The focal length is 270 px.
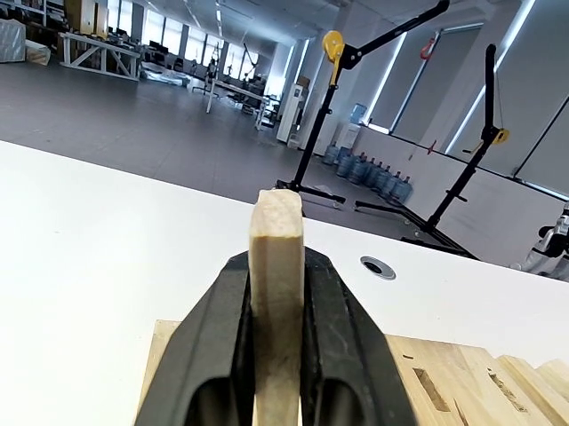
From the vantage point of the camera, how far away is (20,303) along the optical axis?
19.2cm

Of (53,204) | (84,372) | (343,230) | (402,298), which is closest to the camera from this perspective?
(84,372)

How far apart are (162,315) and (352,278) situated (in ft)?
0.82

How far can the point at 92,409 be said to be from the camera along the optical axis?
153 millimetres

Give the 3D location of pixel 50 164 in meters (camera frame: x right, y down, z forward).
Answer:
(-0.319, -0.093, 0.368)

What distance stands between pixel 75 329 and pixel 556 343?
2.018 ft

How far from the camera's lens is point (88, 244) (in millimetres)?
266

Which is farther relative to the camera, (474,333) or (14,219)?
(474,333)

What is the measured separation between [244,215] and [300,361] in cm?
37.5

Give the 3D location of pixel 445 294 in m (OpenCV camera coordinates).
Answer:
(0.257, 0.099, 0.431)

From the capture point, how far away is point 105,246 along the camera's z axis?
0.891 ft

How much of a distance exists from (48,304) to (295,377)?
217 mm

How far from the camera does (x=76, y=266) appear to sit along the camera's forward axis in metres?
0.24

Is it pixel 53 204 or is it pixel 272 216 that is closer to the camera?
pixel 272 216

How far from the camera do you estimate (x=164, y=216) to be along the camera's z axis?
1.154ft

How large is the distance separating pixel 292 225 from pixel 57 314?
0.718 ft

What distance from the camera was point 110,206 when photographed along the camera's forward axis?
33.3 cm

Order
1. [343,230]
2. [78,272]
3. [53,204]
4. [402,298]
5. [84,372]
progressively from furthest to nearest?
[343,230], [402,298], [53,204], [78,272], [84,372]

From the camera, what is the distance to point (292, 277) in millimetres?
66

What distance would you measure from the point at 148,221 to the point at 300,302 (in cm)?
31.7

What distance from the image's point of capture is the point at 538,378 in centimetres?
27.5

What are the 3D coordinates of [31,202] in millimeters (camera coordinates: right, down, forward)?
(-273, -32, 290)
